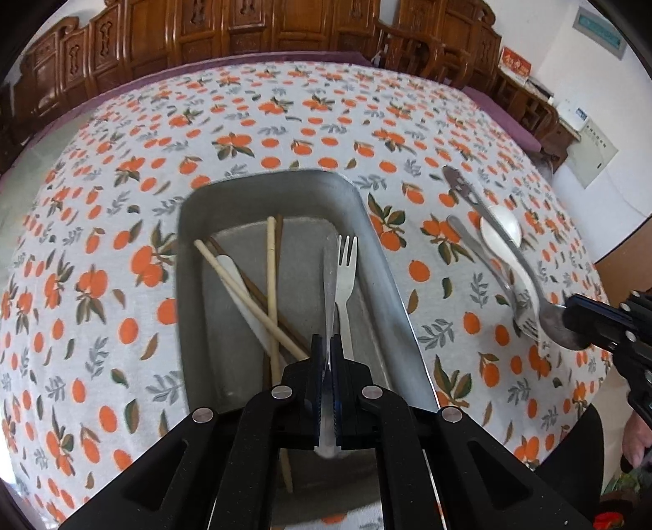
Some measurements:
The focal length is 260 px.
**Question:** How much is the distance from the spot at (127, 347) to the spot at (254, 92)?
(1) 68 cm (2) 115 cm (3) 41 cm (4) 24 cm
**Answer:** 3

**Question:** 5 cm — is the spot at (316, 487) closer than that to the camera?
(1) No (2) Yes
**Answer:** 1

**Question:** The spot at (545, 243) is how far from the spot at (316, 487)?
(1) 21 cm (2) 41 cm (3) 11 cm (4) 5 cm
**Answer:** 2

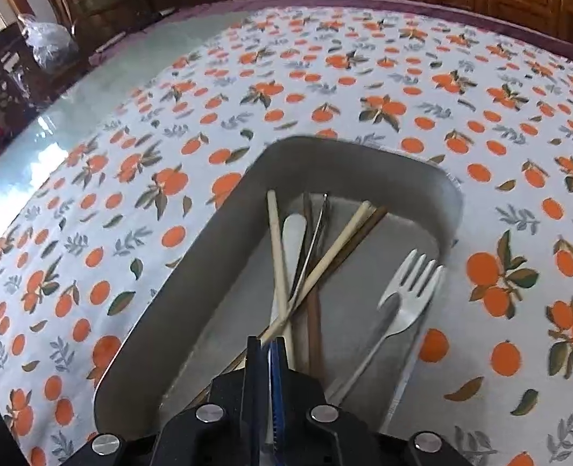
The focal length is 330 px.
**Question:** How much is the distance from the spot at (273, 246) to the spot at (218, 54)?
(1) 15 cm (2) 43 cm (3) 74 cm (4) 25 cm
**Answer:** 2

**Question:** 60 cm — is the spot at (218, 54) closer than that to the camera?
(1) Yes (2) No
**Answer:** 1

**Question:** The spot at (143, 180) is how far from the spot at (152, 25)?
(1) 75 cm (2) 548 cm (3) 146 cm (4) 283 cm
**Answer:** 3

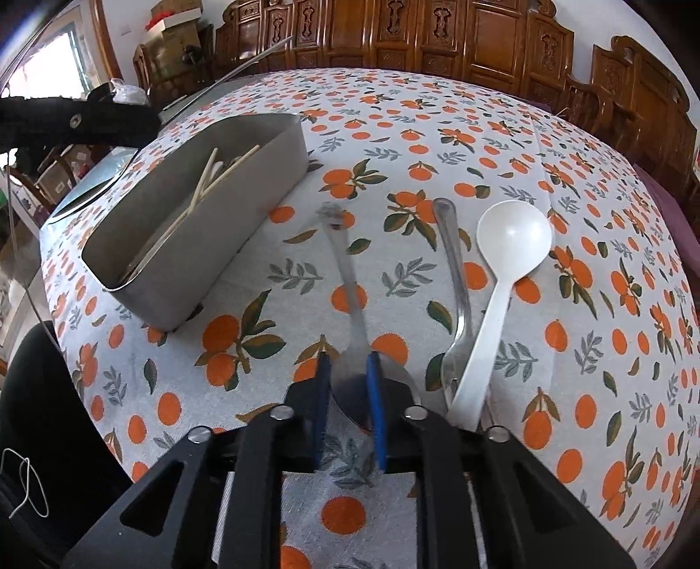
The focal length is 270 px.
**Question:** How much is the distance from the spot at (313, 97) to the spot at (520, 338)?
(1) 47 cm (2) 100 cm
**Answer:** 1

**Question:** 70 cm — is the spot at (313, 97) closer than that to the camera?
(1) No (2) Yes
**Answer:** 2

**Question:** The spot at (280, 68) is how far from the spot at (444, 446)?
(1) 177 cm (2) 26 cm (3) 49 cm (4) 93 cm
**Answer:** 1

